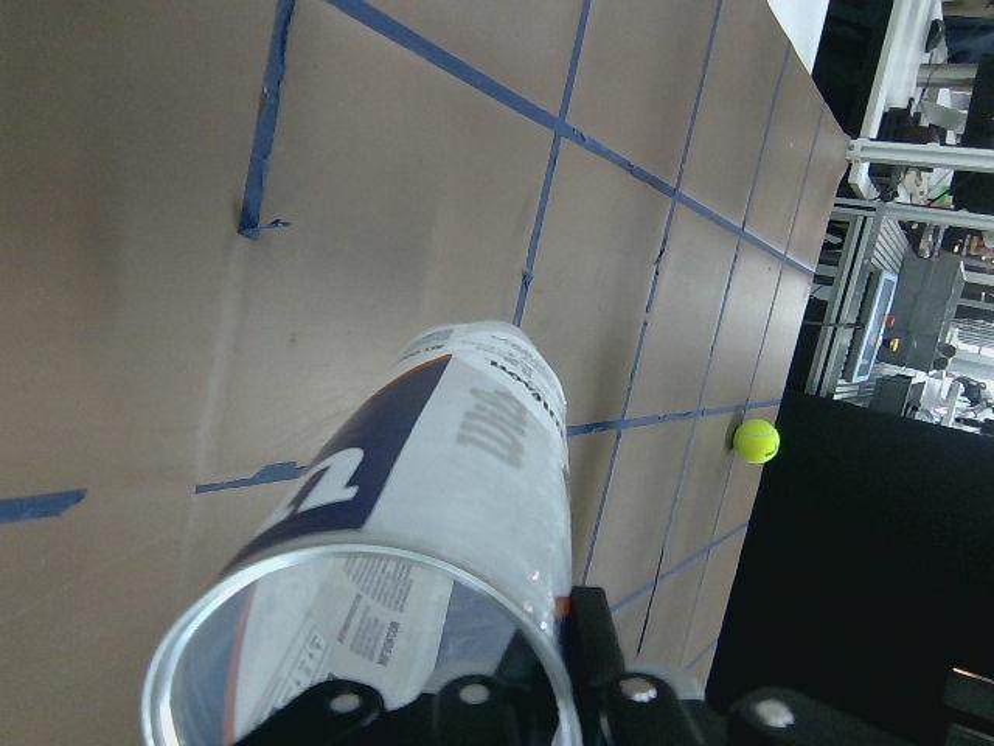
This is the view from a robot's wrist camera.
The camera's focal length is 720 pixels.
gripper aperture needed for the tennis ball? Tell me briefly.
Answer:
I'd say 65 millimetres.
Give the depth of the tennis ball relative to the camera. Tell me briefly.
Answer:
1097 millimetres.
